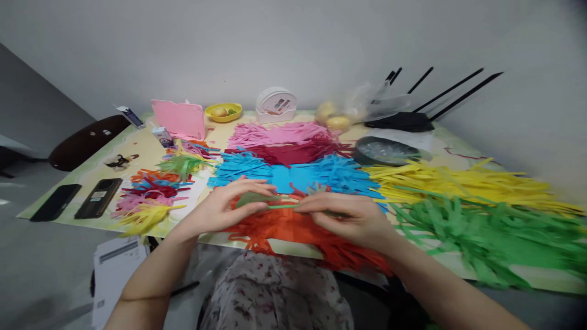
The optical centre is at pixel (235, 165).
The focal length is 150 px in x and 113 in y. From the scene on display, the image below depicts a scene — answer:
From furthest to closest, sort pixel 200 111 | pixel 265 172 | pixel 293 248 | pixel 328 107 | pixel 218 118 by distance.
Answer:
pixel 218 118
pixel 328 107
pixel 200 111
pixel 265 172
pixel 293 248

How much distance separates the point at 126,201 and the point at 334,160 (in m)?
0.645

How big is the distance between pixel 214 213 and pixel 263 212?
0.221 m

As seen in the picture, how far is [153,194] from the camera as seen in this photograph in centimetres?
42.4

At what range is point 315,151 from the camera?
0.502m

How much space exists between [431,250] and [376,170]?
262 mm

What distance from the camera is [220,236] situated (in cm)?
35.7

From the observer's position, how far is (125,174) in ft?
1.779

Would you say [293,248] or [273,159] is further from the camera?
[273,159]

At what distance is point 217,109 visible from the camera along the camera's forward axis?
0.700 metres

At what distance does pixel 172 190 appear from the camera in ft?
1.434

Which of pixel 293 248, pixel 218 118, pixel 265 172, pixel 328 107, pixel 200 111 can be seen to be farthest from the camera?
pixel 218 118

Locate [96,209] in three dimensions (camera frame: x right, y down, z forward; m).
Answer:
(-0.405, 0.169, 0.426)

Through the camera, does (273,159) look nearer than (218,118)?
Yes

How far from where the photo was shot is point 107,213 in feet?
1.416

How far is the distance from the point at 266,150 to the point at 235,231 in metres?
0.369

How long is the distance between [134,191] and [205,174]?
0.226 m

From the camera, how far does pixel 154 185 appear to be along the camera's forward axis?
1.415ft

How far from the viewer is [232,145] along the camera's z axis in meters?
0.605

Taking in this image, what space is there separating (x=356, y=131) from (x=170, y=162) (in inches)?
29.76

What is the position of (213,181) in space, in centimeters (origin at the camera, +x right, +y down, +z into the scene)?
(-7.3, 6.8, 47.9)

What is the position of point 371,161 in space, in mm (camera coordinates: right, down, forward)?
(417, -17, 448)

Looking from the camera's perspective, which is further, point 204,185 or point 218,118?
point 218,118
